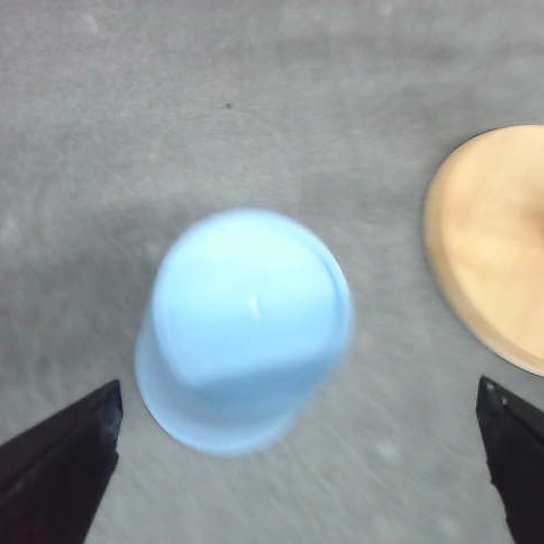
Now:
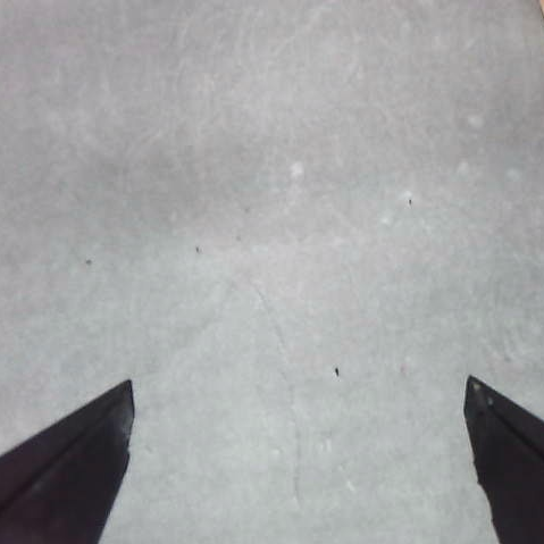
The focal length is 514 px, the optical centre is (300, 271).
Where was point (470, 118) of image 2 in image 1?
[377, 443]
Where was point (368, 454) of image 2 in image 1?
out of view
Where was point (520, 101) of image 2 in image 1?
[437, 413]
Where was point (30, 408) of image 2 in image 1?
out of view
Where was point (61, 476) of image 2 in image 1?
on the gripper
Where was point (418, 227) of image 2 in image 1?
out of view
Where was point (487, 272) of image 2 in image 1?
out of view
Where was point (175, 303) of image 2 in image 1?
out of view
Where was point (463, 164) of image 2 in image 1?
[377, 514]
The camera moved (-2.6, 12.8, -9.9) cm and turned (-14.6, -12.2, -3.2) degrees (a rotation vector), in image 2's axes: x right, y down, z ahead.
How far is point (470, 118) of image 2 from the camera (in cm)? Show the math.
In image 1: (377, 443)
Lens distortion: small
Corrected for the turn = (377, 443) rotated by (14.6, 12.2, 3.2) degrees = (481, 318)
Disparity in y = 318 − 118 = 200 px
Pixels from centre = 318 − 271 = 47 px
Depth = (focal length × move down − pixels from centre × move ahead) ÷ disparity = (514 × 12.8 − 47 × (-9.9)) ÷ 200 = (6579.2 − (-465.3)) ÷ 200 = 7044.5 ÷ 200 = 35.2 cm
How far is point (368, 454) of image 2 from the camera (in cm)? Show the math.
In image 1: out of view, so can't triangulate
Depth ≈ 34.5 cm
